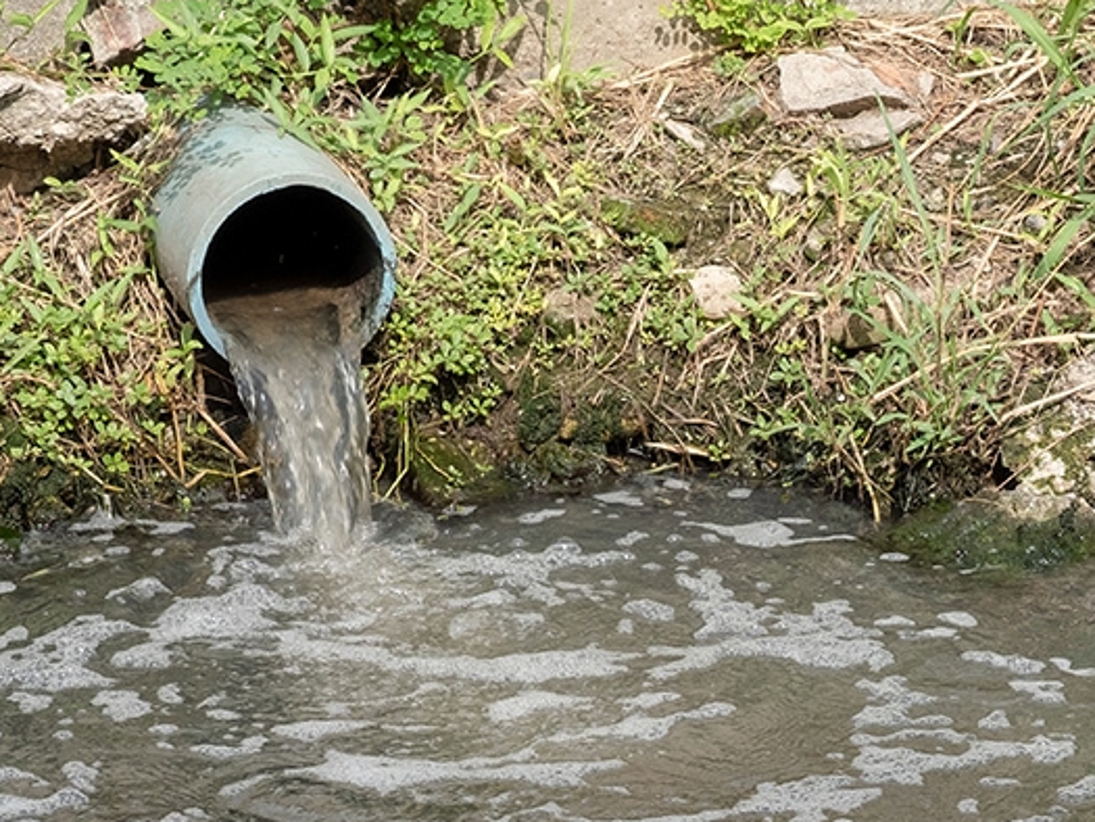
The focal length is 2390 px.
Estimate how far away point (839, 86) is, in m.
5.89
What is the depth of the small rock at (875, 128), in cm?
587.5
